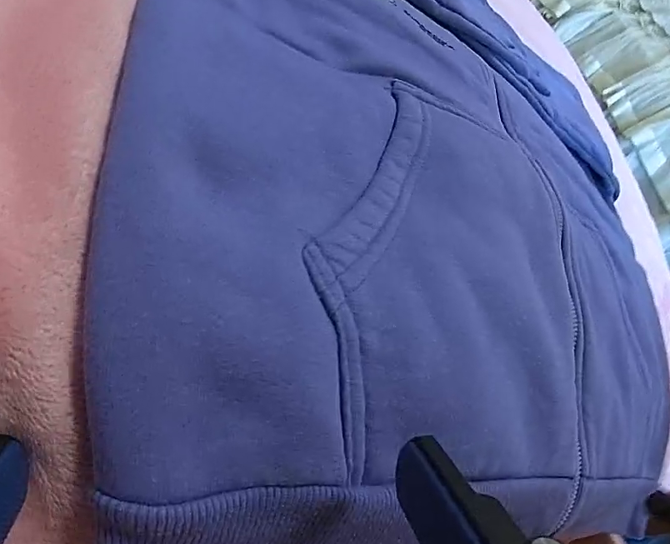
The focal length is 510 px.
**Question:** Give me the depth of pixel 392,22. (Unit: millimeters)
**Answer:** Roughly 248 mm from the viewpoint.

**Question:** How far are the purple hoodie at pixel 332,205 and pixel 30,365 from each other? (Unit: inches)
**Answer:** 4 in or so.

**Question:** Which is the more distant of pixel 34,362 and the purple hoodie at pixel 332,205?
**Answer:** That's the purple hoodie at pixel 332,205.

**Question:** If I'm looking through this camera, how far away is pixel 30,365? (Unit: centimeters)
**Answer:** Roughly 8 cm from the viewpoint.

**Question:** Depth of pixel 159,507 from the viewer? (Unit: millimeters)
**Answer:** Roughly 89 mm.

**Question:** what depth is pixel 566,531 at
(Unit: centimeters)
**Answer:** It's 21 cm away.

